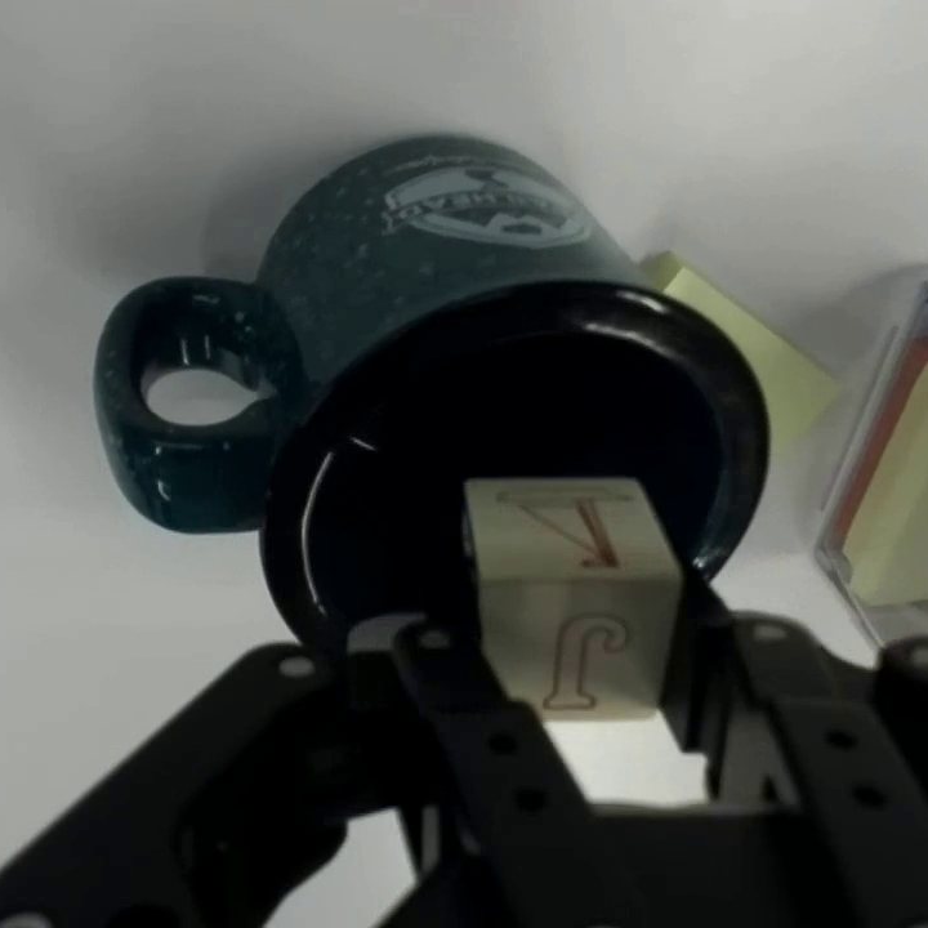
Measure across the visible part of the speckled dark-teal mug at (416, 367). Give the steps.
True size ≈ 12.1 cm
Edges: (97, 399), (724, 337)
Size in the image = sqrt((724 - 97)^2 + (399 - 337)^2) = 630 px
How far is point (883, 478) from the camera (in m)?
0.302
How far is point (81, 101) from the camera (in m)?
0.212
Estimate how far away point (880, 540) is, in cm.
30.7
